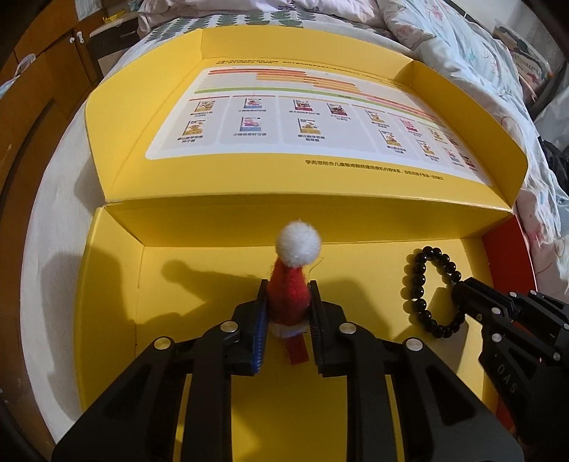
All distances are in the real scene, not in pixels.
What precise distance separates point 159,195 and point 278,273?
0.219ft

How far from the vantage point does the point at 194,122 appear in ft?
0.403

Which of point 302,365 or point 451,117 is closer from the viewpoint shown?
point 302,365

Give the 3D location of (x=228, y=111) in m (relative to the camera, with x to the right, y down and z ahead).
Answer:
(-0.039, -0.082, 0.131)

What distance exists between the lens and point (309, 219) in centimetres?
11.9

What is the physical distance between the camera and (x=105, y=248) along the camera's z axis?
0.089m

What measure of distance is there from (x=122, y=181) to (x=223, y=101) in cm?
9.5

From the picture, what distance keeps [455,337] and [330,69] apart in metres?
0.312

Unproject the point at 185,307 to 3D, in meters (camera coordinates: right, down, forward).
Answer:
(-0.062, 0.047, 0.120)

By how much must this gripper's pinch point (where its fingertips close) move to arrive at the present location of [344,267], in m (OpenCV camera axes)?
(0.039, -0.011, 0.010)

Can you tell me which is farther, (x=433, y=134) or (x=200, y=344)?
(x=433, y=134)

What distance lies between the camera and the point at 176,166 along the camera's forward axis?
0.101m

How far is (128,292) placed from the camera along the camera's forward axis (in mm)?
108

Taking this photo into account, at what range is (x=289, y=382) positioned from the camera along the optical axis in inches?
4.15

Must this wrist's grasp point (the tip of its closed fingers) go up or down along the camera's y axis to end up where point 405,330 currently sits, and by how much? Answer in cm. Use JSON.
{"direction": "down", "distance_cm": 3.2}

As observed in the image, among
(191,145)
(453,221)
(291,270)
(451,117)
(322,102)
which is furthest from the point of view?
(451,117)

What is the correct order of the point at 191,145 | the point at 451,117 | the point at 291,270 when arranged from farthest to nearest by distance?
1. the point at 451,117
2. the point at 191,145
3. the point at 291,270

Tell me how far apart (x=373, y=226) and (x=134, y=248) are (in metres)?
0.156

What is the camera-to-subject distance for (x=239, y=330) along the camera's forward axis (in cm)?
7.3

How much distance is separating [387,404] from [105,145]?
15.4cm

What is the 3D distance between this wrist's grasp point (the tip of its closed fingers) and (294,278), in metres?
0.048

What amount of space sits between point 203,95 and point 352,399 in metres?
0.207

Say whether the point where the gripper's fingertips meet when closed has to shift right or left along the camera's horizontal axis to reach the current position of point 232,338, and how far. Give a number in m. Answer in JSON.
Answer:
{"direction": "left", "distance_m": 0.019}

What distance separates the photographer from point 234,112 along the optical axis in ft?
0.432

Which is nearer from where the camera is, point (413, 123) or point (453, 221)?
point (453, 221)

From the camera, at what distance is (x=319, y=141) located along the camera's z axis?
0.398 ft

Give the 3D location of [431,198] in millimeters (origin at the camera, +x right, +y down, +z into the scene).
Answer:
(87, -19, 109)
